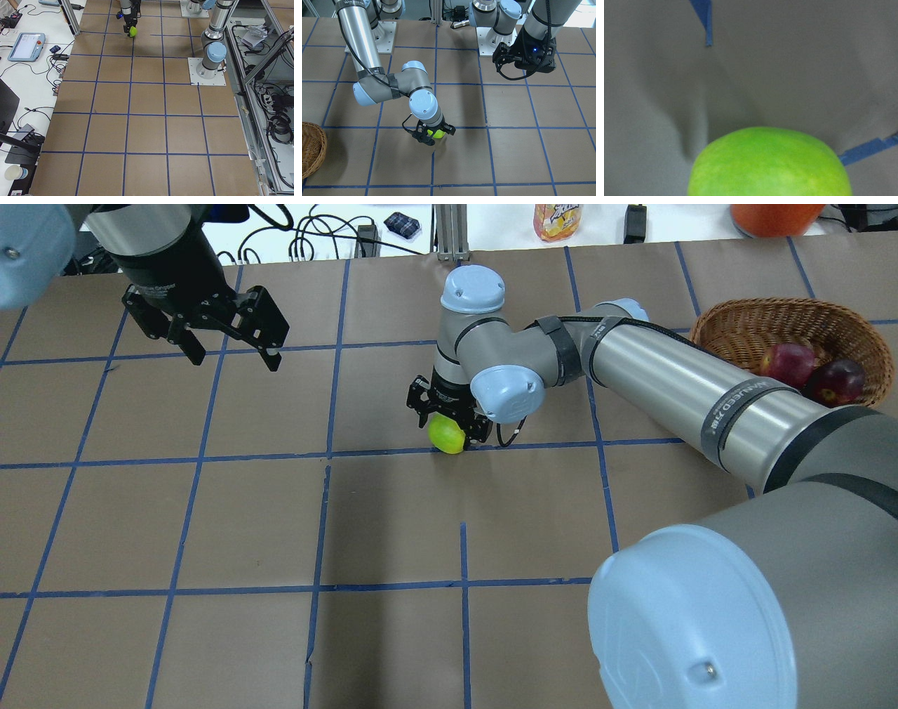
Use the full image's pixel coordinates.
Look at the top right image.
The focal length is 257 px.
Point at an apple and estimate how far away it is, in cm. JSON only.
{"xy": [769, 189], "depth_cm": 12.7}
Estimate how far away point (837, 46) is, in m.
0.136
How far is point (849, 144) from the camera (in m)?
0.155
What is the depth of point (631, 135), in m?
0.165
